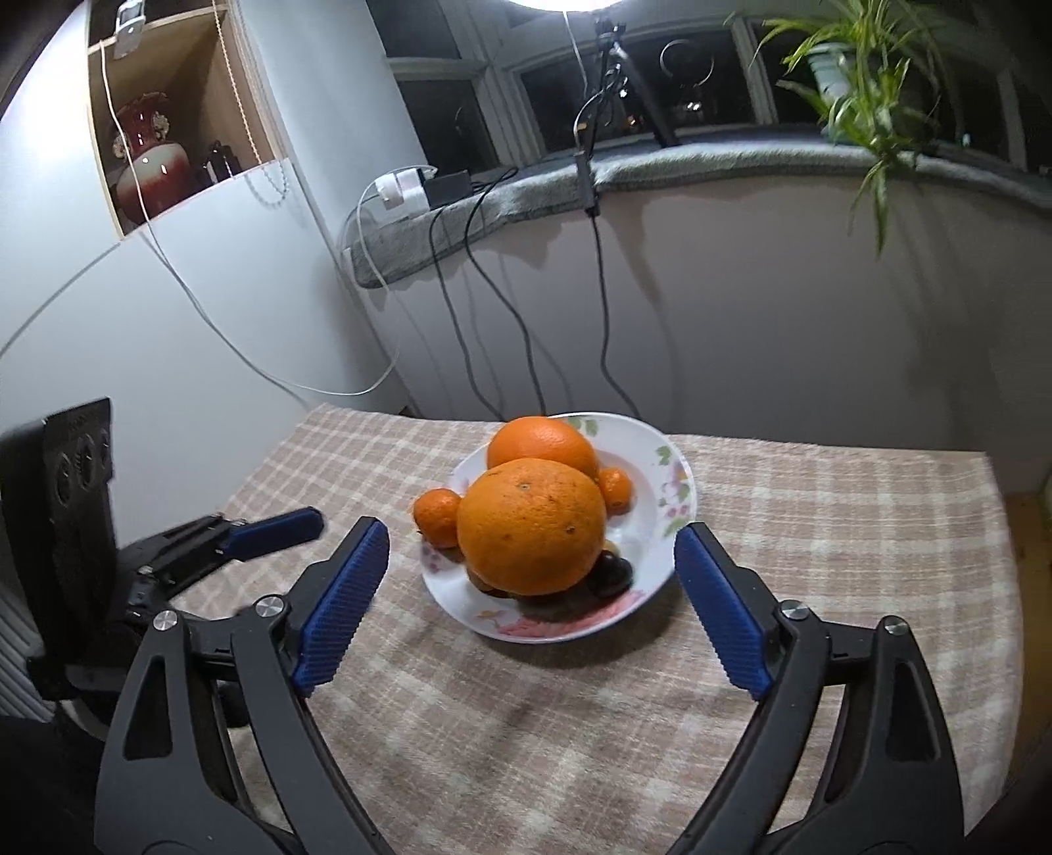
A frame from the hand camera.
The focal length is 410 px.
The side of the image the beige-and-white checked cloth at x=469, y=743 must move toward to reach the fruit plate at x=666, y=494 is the right.
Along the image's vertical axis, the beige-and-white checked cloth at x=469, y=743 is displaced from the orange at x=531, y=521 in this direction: down.
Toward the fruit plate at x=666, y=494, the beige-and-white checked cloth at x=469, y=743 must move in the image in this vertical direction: up.
